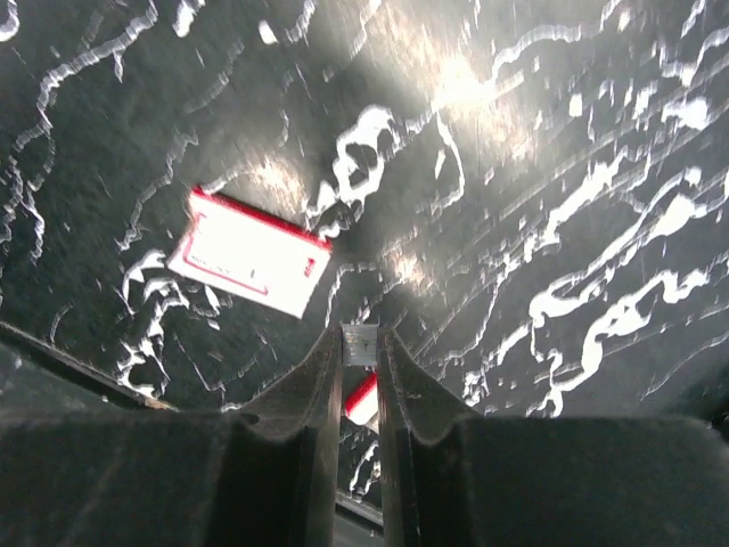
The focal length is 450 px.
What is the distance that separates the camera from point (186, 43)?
180 mm

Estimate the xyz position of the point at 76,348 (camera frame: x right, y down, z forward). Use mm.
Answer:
(-156, 38, 239)

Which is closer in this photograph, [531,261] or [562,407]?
[531,261]

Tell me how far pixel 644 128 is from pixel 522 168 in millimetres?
58

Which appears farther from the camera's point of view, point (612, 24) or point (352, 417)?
point (352, 417)

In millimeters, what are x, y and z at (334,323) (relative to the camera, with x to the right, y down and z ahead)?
(-16, 24, 240)

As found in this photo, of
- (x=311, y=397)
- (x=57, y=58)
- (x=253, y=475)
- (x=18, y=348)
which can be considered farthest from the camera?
(x=18, y=348)

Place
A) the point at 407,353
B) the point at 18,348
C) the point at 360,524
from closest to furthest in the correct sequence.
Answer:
1. the point at 407,353
2. the point at 18,348
3. the point at 360,524

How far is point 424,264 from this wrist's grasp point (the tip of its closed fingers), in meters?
0.09

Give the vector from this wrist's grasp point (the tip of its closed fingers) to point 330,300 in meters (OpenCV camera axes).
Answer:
(-0.016, -0.008, 0.084)

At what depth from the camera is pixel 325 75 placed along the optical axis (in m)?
0.19

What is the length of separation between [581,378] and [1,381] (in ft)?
1.09

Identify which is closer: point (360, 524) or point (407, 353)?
point (407, 353)

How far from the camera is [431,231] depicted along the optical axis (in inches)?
8.66

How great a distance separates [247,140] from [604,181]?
168 millimetres

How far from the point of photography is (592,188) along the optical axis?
214mm

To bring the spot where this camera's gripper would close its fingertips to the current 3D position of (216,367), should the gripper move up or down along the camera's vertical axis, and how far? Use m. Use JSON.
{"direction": "down", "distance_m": 0.030}

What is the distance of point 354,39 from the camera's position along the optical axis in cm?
18.2

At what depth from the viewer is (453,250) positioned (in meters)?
0.22

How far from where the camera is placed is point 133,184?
203 mm

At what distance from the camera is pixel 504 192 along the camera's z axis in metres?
0.21

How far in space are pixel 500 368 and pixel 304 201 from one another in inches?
5.75

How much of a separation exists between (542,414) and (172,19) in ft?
0.92

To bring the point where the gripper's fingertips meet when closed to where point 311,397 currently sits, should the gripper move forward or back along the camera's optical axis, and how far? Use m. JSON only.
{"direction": "back", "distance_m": 0.062}

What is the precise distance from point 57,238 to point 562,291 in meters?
0.26

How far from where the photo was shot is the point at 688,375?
10.45 inches

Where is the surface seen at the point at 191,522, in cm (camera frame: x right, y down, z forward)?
(-1.1, 1.6, 2.9)
